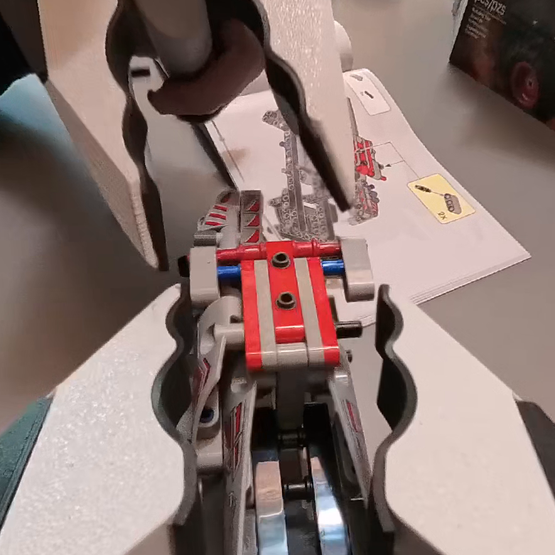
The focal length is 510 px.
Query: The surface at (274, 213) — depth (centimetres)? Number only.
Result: 29.4
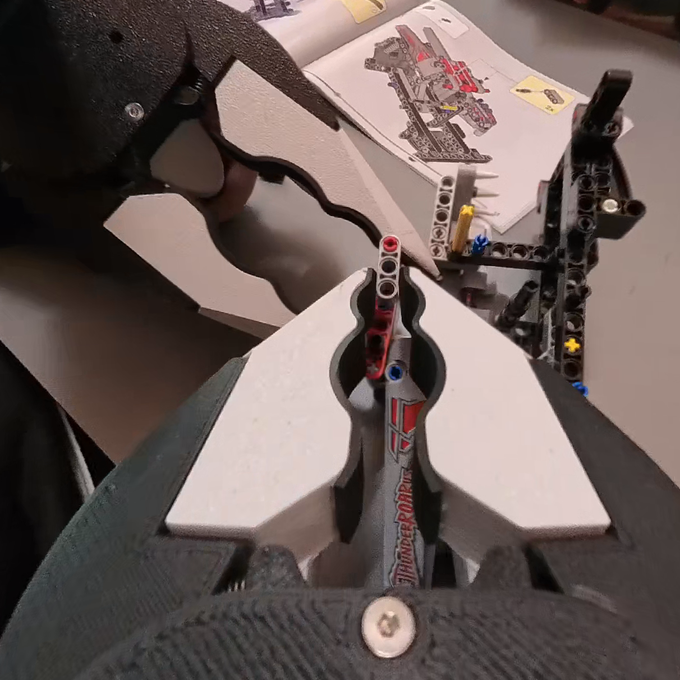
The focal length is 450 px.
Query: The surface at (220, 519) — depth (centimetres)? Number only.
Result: 6.8
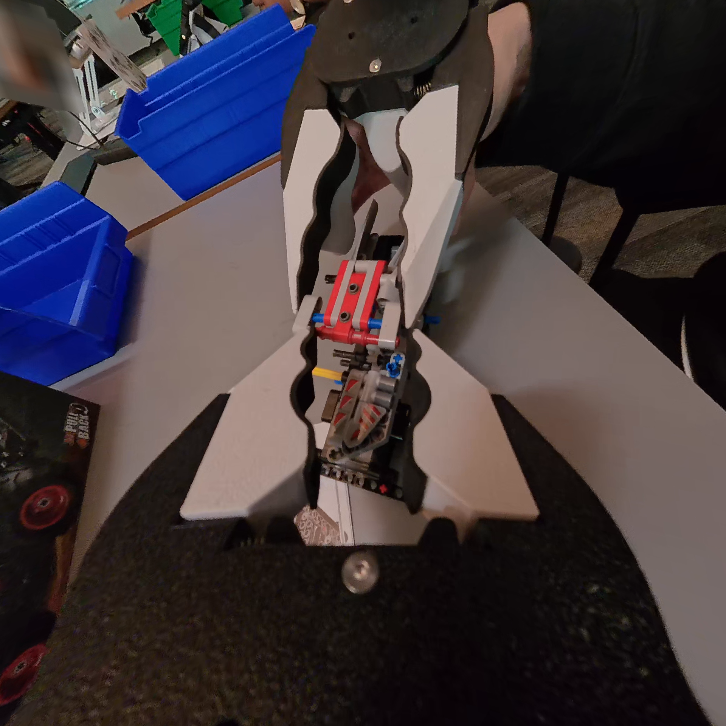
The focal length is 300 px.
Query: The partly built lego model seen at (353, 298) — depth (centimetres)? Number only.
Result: 15.3
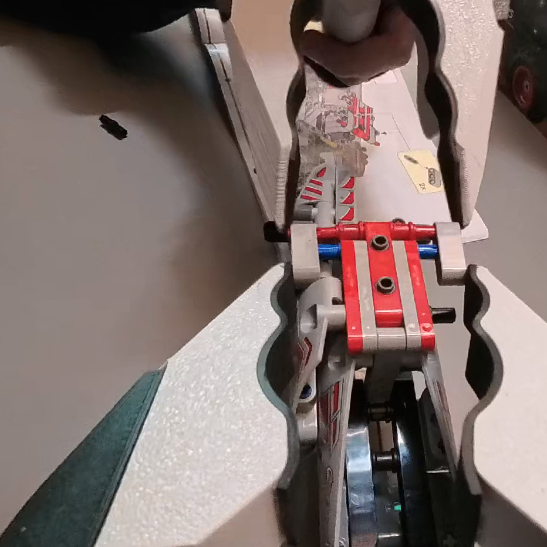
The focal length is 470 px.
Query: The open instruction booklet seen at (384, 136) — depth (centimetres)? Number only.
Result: 31.1
